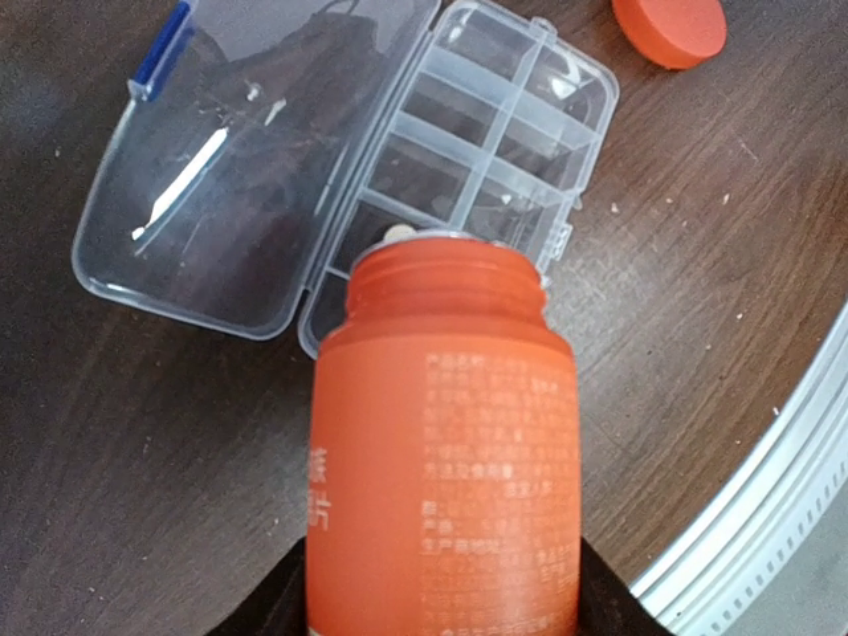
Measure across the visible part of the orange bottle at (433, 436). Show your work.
Real size ≈ 4.7 cm
Edge pixels: (312, 436), (578, 436)
Apparent size = 578 - 312 = 266 px
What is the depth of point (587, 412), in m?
0.17
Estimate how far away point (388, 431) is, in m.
0.07
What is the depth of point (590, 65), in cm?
14.5
